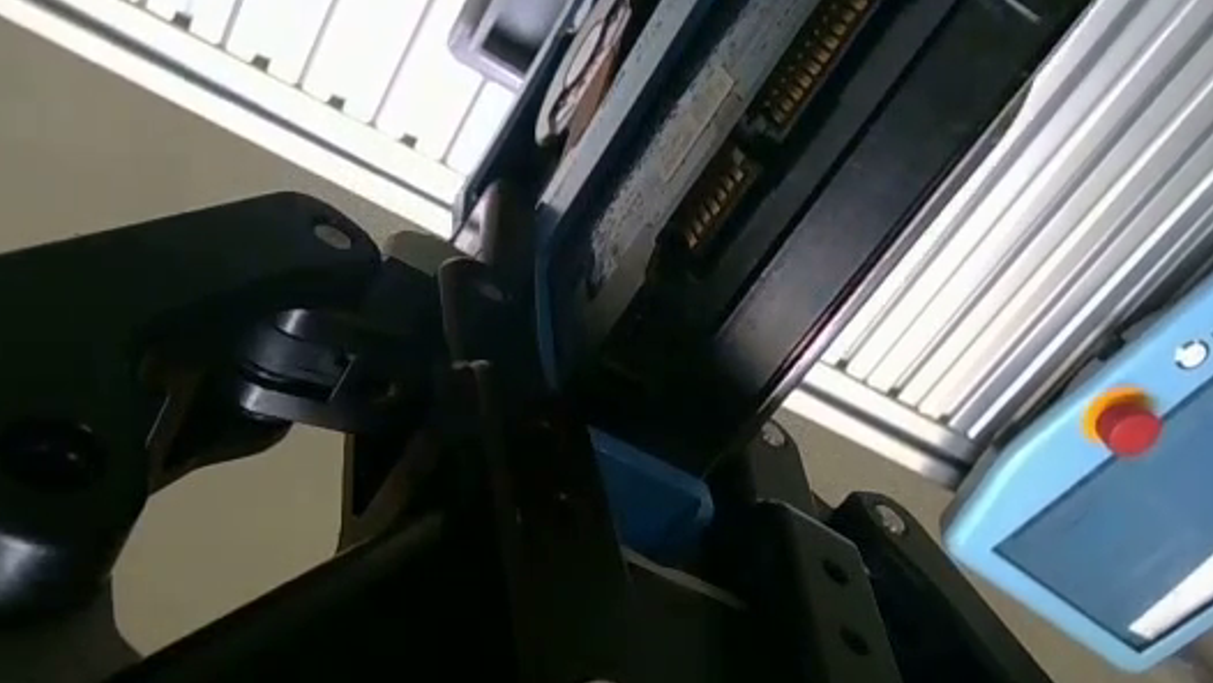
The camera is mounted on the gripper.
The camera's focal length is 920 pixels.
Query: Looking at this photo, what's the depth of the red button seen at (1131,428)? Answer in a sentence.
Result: In this image, the depth of the red button seen at (1131,428) is roughly 479mm.
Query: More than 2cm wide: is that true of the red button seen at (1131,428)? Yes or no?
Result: yes
